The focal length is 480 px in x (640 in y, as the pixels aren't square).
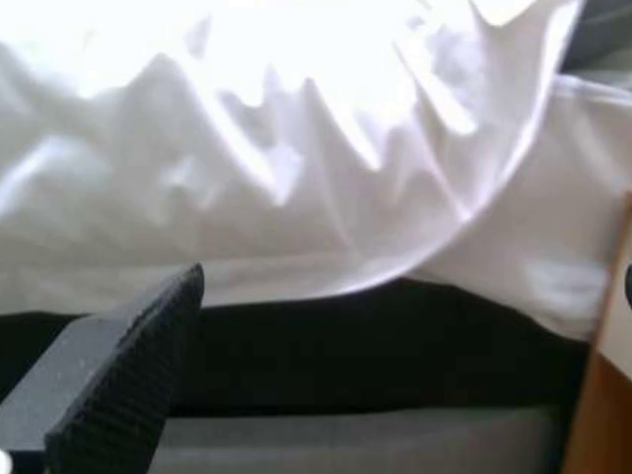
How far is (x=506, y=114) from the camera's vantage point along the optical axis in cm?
41.0

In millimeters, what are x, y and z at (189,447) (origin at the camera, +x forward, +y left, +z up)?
(504, 127, -161)

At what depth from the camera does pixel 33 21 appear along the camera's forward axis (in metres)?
0.402

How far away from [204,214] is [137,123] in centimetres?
7.3

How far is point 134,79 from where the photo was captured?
40.3 centimetres

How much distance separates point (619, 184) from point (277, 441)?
0.431 metres

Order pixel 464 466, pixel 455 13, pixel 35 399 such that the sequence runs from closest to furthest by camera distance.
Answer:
pixel 35 399 < pixel 455 13 < pixel 464 466

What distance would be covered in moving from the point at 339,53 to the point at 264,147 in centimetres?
8.9

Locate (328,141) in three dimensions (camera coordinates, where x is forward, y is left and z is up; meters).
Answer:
(0.412, -0.013, 0.060)

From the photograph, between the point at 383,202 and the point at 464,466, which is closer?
the point at 383,202

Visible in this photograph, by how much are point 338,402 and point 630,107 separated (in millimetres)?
399

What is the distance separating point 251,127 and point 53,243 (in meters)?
0.180

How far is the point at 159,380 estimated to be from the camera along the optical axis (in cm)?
10.5

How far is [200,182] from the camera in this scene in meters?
0.414

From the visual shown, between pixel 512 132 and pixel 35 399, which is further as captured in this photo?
pixel 512 132

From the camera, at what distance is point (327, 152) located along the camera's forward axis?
0.413 metres

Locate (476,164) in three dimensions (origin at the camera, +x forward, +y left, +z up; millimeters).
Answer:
(415, -143, 49)

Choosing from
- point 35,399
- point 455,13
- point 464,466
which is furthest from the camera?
point 464,466

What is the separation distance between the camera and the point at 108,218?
0.421 metres

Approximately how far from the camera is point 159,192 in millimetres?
416

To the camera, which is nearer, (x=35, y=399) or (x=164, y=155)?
(x=35, y=399)

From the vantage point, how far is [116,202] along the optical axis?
41.7 cm

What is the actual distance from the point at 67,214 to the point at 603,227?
532mm
